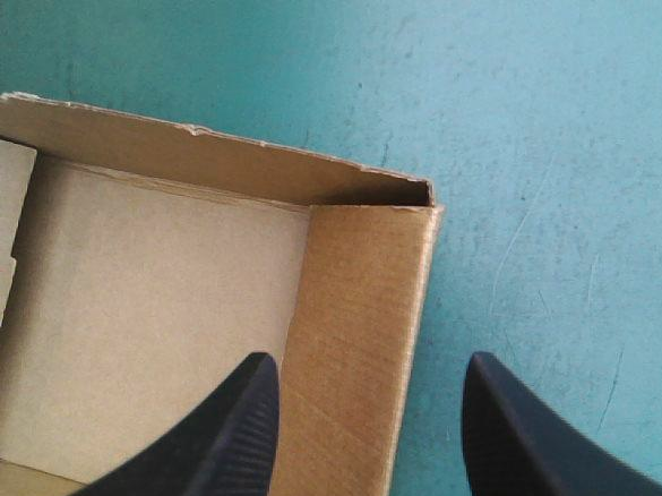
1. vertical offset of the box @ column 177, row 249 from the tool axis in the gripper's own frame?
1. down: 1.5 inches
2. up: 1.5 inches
1
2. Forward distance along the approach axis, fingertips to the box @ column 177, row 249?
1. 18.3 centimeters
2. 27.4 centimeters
1
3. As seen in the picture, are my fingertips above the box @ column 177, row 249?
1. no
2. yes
1
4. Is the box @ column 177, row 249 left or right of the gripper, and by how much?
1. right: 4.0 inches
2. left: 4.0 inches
2
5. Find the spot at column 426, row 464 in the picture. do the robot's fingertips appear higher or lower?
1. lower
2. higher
2
